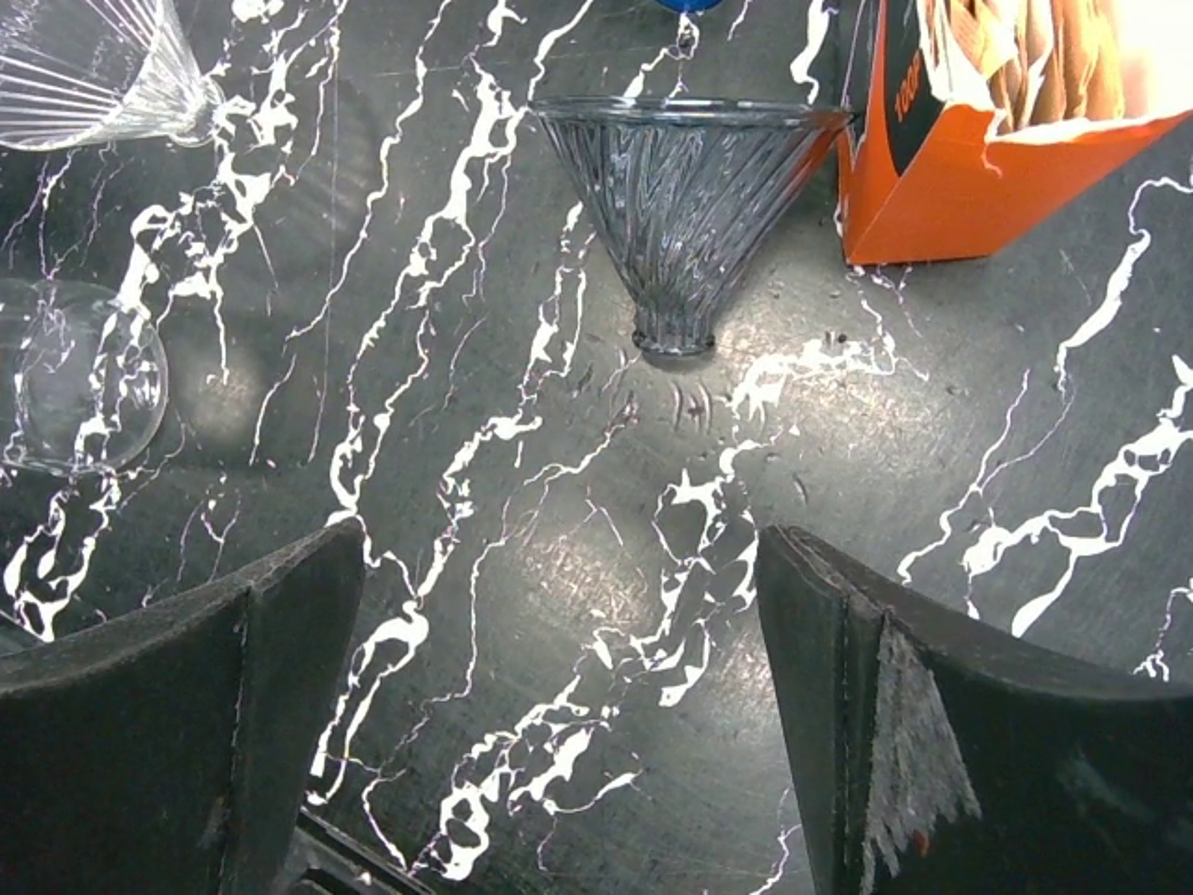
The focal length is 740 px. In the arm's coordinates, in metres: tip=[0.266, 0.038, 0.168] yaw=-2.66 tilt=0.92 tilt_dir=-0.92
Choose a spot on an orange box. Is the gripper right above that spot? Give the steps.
Orange box: at (959, 163)
Spot straight below the gripper: (645, 504)
Error right in the picture ≈ 0.091 m
Error up in the picture ≈ 0.089 m
Picture right, in the arm's axes = (cos(yaw), sin(yaw)) = (cos(-2.66), sin(-2.66)) = (-0.886, -0.463)
Picture up, in the arm's axes = (-sin(yaw), cos(yaw)) = (0.463, -0.886)
Move = error right * picture right + error up * picture up = 0.091 * (-0.886, -0.463) + 0.089 * (0.463, -0.886) = (-0.039, -0.121) m
New position = tip + move = (0.266, 0.038) + (-0.039, -0.121) = (0.227, -0.083) m
Length of the move = sqrt((-0.039)^2 + (-0.121)^2) = 0.127 m
Lined up (within 0.02 m)? 0.127 >= 0.02, so no
